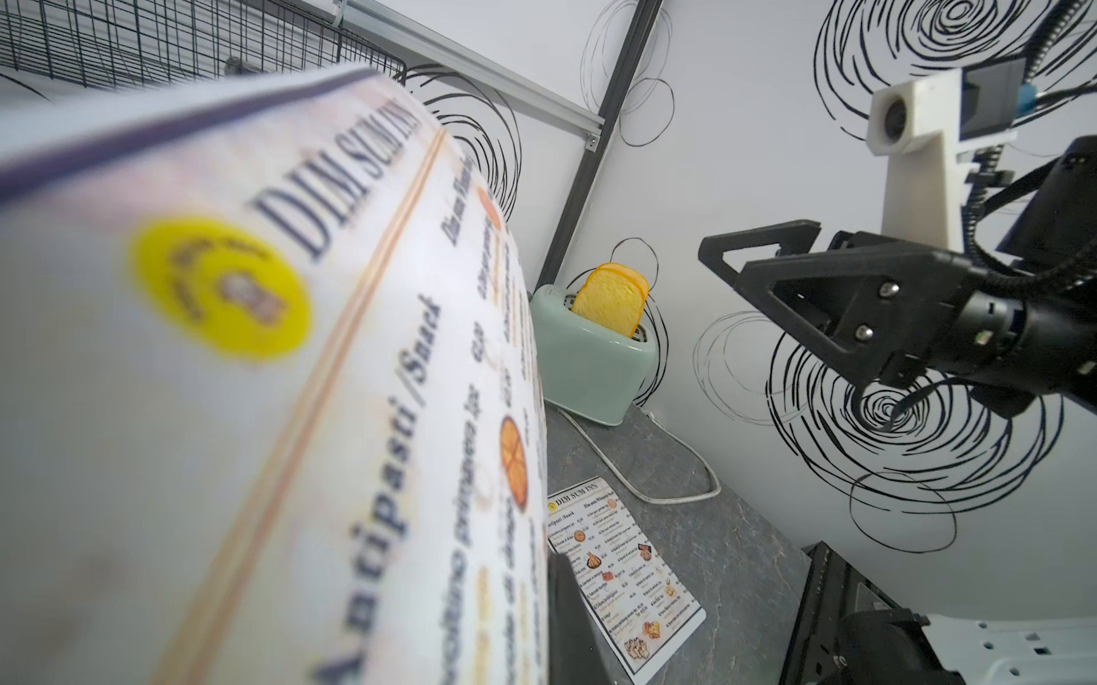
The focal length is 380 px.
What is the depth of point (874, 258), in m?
0.180
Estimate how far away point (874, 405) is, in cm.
58.5
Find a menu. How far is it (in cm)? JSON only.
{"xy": [641, 605], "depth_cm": 44.6}
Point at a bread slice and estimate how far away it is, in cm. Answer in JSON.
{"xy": [611, 298], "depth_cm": 61.5}
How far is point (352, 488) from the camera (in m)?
0.050
